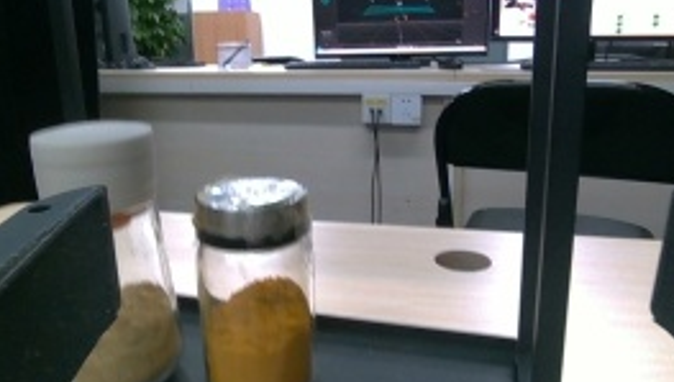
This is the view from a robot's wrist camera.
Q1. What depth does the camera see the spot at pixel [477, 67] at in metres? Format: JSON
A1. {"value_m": 1.70}

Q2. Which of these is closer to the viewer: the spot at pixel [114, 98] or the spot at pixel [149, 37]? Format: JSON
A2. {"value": "spot at pixel [114, 98]"}

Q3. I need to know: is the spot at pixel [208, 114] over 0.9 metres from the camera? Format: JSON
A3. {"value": true}

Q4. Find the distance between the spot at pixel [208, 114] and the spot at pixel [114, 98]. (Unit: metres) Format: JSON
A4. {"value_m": 0.36}

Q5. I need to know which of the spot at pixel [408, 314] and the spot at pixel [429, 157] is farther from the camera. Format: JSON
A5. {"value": "spot at pixel [429, 157]"}

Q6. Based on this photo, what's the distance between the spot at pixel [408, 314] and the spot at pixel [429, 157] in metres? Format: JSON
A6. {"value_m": 1.32}

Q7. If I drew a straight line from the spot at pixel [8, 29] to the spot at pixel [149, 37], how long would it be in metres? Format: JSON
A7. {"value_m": 2.68}

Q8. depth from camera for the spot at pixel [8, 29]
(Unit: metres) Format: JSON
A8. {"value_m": 1.47}

